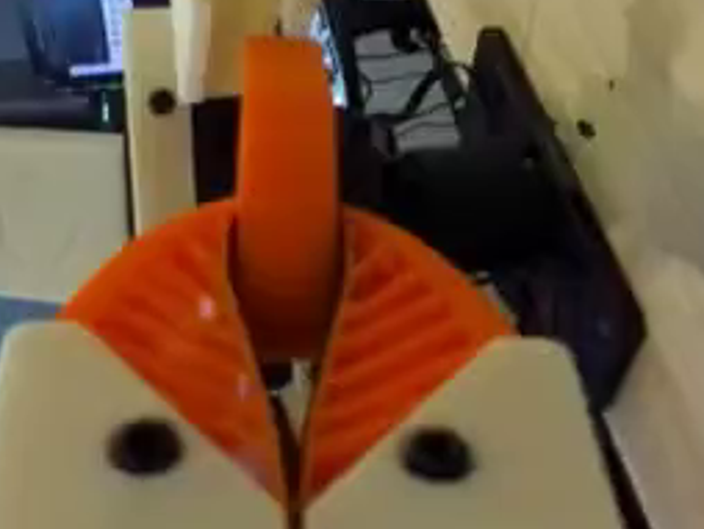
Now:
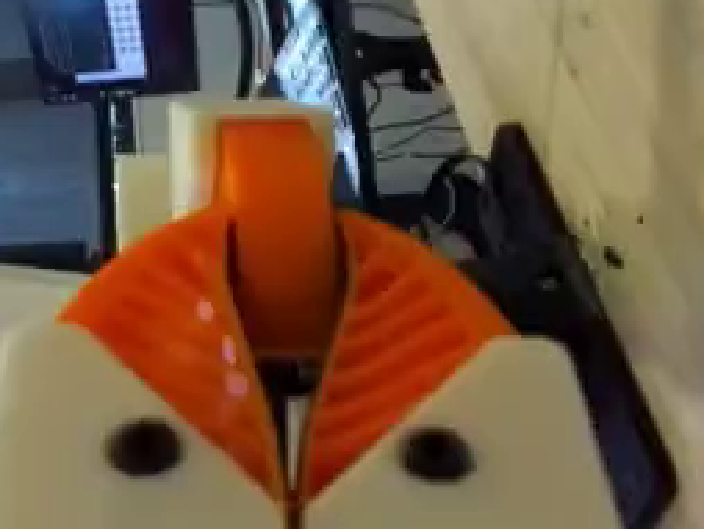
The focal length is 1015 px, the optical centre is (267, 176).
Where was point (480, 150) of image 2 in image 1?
[464, 58]
